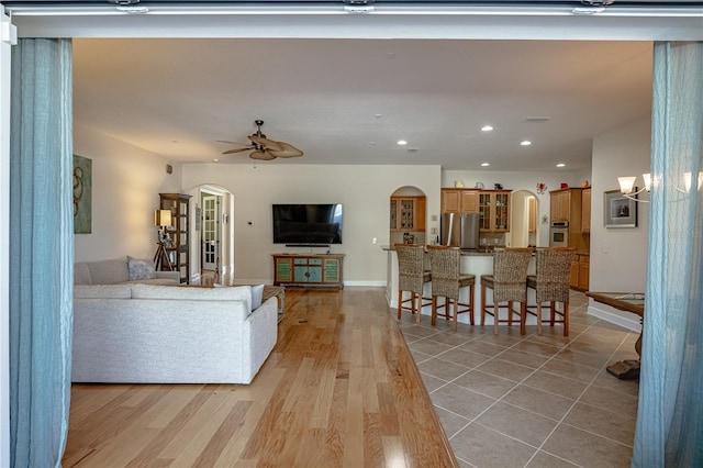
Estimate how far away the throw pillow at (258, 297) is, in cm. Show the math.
Edge pixels: (256, 284), (256, 309)
True span ≈ 23.0 cm
Span in the image = 309 - 284 = 25 px
Focal length ≈ 360 px
Distance = focal length * true span / span in the image = 360 * 23.0 / 25 = 331.2 cm
